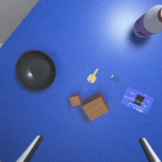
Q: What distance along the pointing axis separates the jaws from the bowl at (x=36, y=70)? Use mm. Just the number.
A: 275
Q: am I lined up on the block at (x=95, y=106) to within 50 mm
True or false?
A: False
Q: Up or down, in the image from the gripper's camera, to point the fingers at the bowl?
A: up
